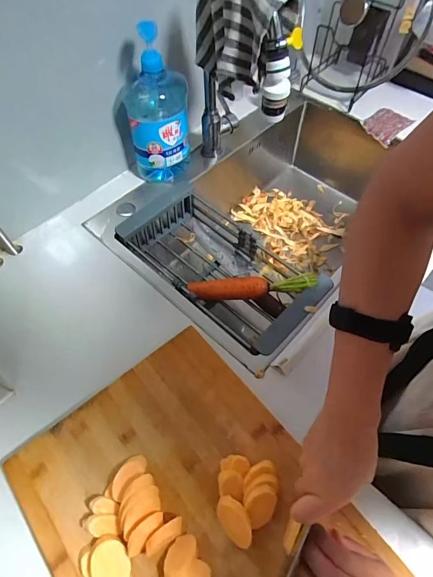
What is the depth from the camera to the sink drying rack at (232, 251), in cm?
68.8
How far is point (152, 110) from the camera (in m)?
0.624
